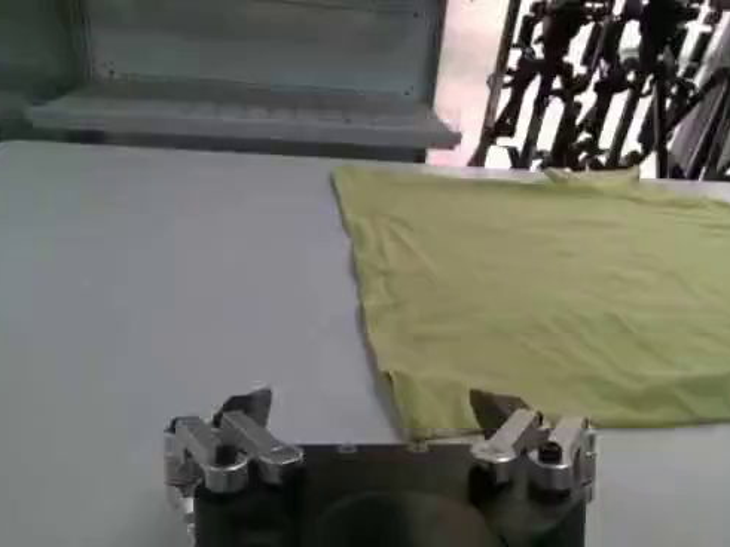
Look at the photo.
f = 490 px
**Which has the lower depth value, the spot at pixel (656, 351) or the spot at pixel (666, 30)?
(A) the spot at pixel (666, 30)
(B) the spot at pixel (656, 351)**
B

**How far do you reckon the spot at pixel (666, 30) is from the spot at pixel (336, 425)?
(A) 4.6 ft
(B) 9.9 ft**
A

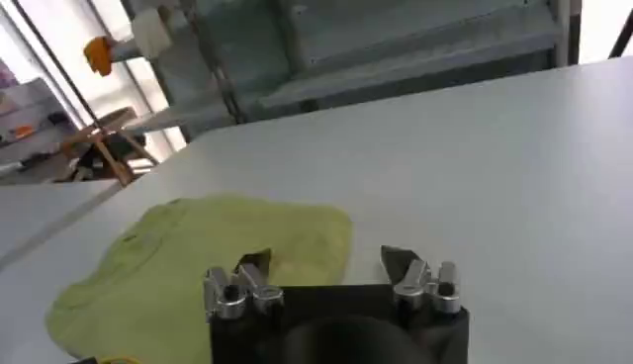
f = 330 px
**Which has the lower depth value, the spot at pixel (488, 70) or the spot at pixel (601, 137)?
(A) the spot at pixel (488, 70)
(B) the spot at pixel (601, 137)**
B

**How far do you reckon the spot at pixel (601, 137) is from the spot at pixel (103, 275)?
(A) 1.6 ft
(B) 0.8 ft**
A

